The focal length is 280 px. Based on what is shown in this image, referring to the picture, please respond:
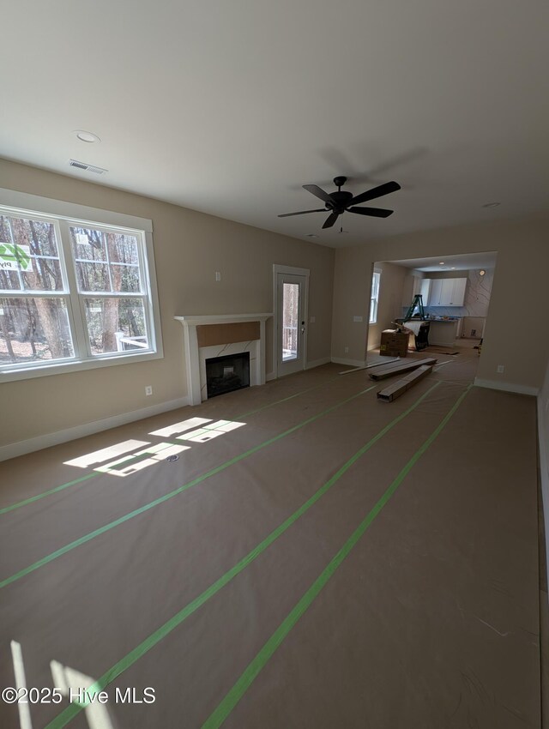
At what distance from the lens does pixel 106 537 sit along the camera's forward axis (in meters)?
1.93

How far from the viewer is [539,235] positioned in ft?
14.3

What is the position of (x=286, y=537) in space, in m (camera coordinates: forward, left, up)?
(1.93, -0.08, -1.17)

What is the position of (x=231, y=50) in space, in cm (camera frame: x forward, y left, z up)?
(143, 22, 158)

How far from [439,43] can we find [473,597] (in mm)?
2834

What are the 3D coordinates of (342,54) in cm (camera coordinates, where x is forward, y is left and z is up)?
(144, -34, 157)

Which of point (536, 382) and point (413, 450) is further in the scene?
point (536, 382)

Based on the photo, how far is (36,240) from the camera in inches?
111

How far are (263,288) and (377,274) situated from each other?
15.4 ft

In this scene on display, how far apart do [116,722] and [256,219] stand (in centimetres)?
490

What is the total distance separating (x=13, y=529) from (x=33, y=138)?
114 inches

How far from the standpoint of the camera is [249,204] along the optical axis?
3.70m

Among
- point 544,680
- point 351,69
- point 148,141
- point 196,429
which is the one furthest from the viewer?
point 196,429

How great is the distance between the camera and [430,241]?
207 inches

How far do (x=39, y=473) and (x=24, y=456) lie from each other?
0.46m

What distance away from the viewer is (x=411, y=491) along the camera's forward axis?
240 centimetres

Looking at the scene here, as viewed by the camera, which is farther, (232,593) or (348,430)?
(348,430)

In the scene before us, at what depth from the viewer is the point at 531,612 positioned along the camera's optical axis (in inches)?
58.5

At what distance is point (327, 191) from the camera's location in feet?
10.7

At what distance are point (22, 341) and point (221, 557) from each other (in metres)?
2.83

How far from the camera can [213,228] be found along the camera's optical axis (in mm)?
4215

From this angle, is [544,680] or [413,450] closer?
[544,680]

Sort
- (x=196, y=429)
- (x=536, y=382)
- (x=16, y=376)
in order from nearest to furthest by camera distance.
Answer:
(x=16, y=376)
(x=196, y=429)
(x=536, y=382)
